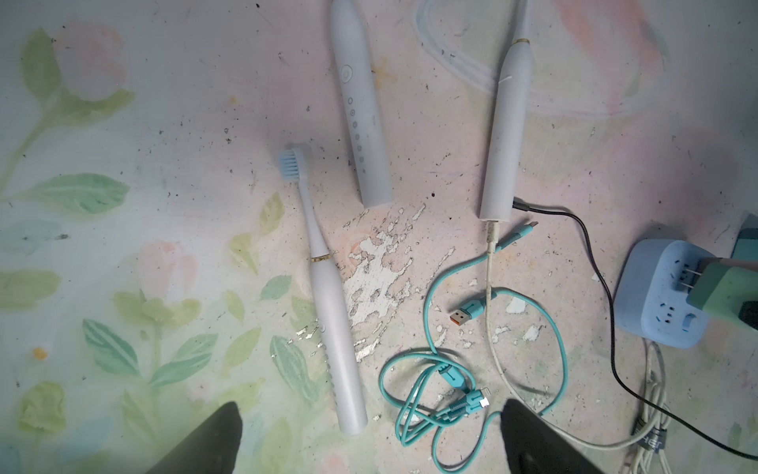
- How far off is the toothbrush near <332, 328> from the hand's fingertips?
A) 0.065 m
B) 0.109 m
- B)
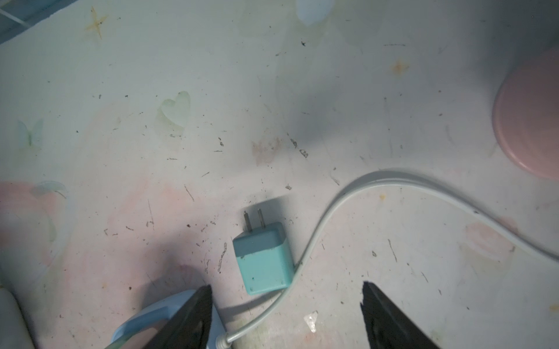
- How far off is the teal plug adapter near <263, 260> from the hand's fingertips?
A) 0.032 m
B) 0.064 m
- B)
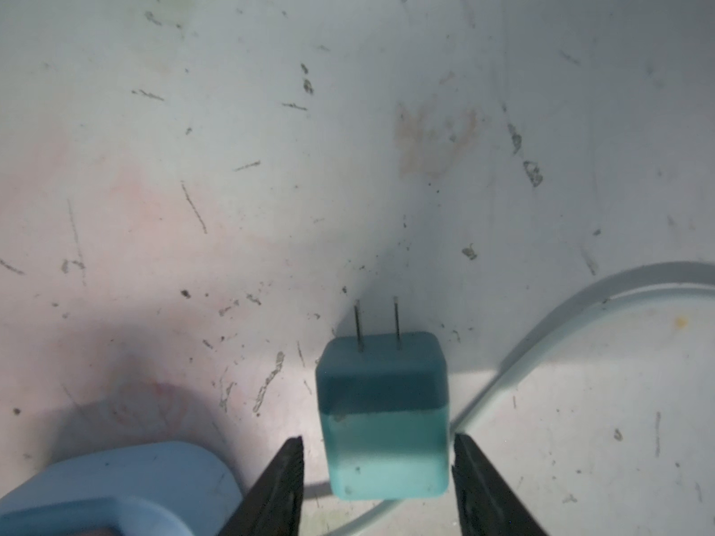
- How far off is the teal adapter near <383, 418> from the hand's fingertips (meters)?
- 0.010 m
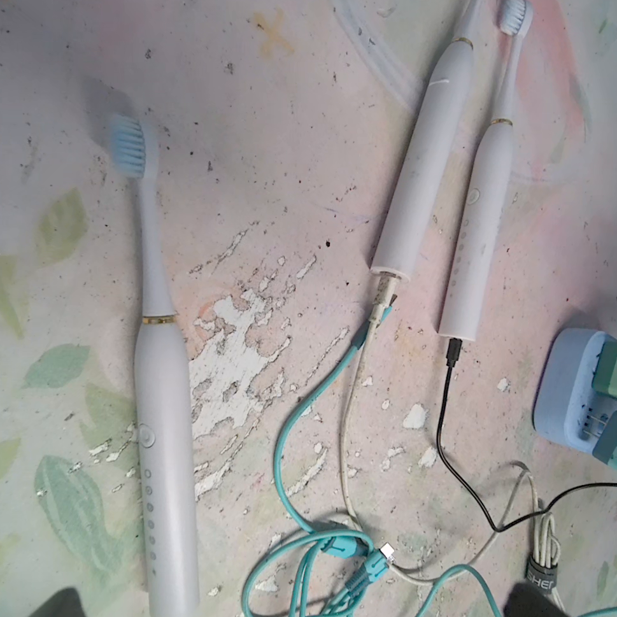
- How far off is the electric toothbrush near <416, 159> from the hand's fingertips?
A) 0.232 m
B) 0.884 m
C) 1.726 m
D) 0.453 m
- A)
